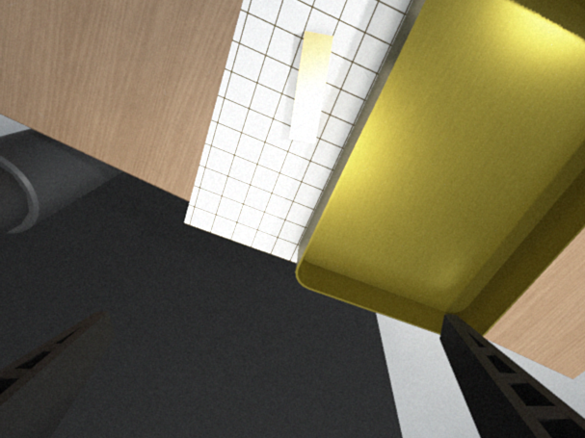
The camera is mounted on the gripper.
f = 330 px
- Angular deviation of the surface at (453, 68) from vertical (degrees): 90
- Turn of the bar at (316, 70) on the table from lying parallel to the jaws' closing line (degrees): 81
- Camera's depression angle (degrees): 63
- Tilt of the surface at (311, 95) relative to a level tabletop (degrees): 0
